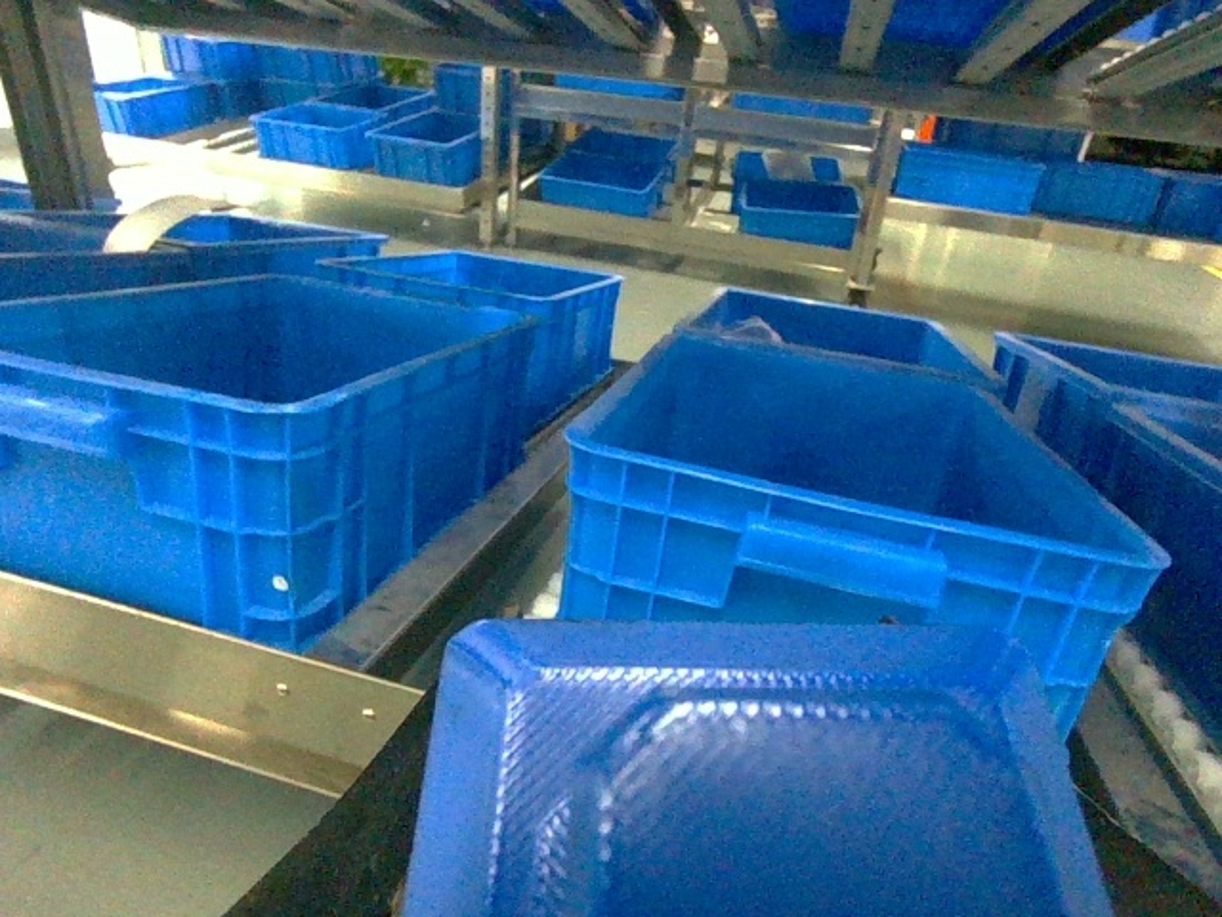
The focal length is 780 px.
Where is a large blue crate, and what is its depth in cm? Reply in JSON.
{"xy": [923, 533], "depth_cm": 38.7}
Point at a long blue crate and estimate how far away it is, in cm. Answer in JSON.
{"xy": [655, 768], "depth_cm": 7.2}
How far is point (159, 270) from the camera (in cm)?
88.0
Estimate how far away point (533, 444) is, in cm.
95.7
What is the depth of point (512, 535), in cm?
66.0
